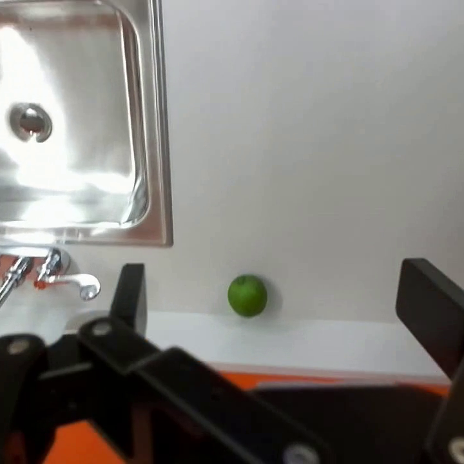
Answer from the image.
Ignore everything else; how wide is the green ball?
6.2 cm.
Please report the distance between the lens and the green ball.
70.9 cm.
